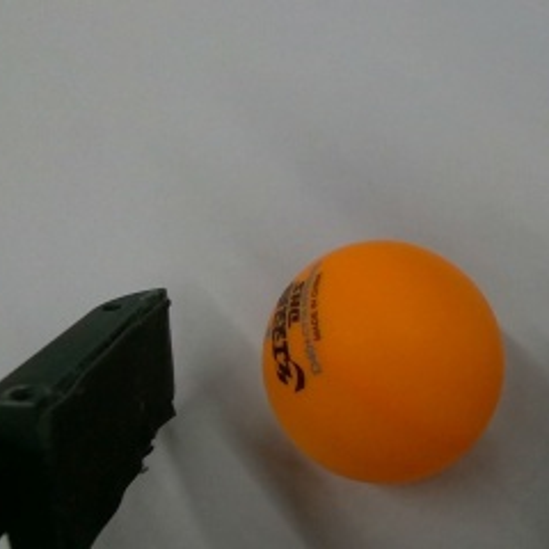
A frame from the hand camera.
The orange ball is approximately 37 mm in width.
The depth of the orange ball is 70 mm.
